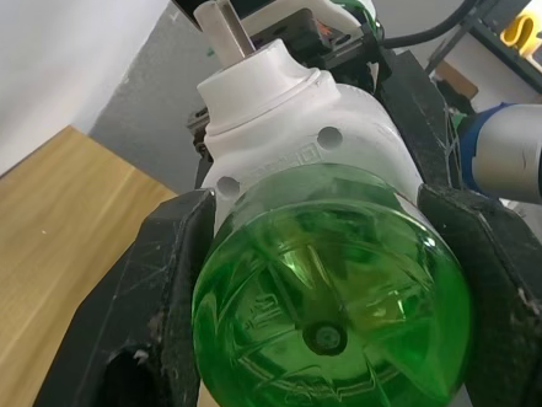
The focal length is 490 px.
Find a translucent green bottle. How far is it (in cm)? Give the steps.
Position in the image: (333, 306)
Edge pixels: (210, 252), (462, 378)
Apparent size = √((462 − 210)² + (378 − 252)²) = 282 px
Real size ≈ 4.3 cm
Depth = focal length × real size / apparent size = 490 × 4.3 / 282 = 7.5 cm
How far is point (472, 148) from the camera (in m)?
0.304
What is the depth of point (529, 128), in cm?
28.2
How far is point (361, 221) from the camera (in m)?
0.073
